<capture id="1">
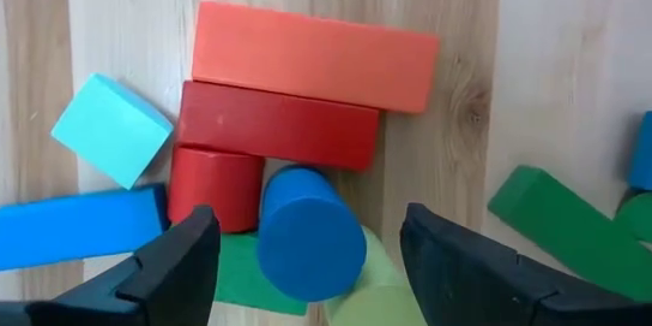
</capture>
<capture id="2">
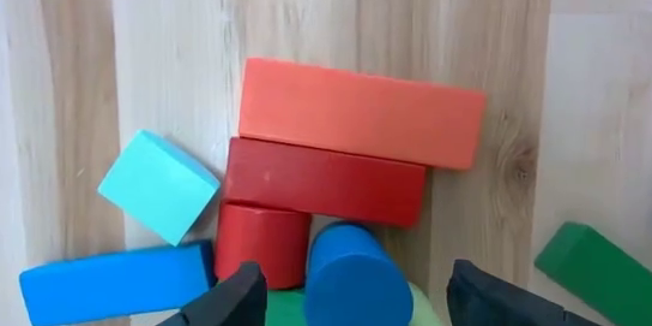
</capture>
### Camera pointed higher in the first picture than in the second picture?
No

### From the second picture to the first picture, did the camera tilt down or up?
Down

